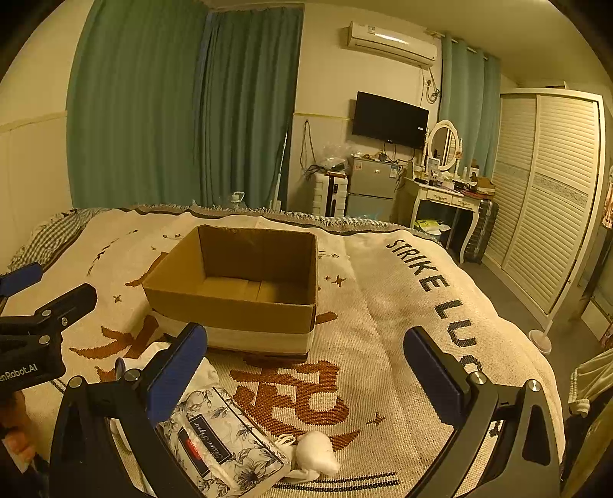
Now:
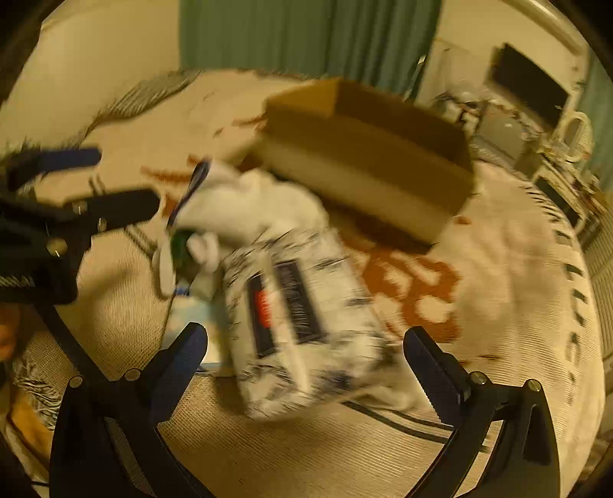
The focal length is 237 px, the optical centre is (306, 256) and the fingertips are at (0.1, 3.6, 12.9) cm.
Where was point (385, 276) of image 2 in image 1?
[277, 391]
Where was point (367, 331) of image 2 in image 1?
[255, 446]
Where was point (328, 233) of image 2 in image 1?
[213, 392]
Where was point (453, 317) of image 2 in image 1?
[339, 401]
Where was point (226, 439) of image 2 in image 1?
out of view
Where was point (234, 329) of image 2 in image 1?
[182, 464]
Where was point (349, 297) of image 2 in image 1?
[237, 430]
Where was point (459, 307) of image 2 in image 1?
[343, 391]
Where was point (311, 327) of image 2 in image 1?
[222, 453]
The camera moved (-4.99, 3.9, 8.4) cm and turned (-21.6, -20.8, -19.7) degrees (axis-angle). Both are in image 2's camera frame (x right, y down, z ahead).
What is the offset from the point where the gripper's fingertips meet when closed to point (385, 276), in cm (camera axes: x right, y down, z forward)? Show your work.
In image 1: (277, 391)
Lens distortion: too large to triangulate
Estimated depth ≈ 21.7 cm
Right of the camera ≈ 7.6 cm
Down from the camera ≈ 1.9 cm
Offset = (right, down, depth) − fingertips = (7.6, 1.9, 21.7) − (0.1, 3.6, 12.9) = (7.5, -1.7, 8.8) cm
If I closed now, would that point be between the fingertips? no
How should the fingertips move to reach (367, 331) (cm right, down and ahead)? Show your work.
In image 1: (255, 446)
Lens distortion: too large to triangulate
Estimated depth ≈ 11.3 cm
Right of the camera ≈ 3.1 cm
Down from the camera ≈ 3.8 cm
Offset = (right, down, depth) − fingertips = (3.1, 3.8, 11.3) − (0.1, 3.6, 12.9) = (3.0, 0.2, -1.6) cm
If I closed now, would that point be between the fingertips? maybe
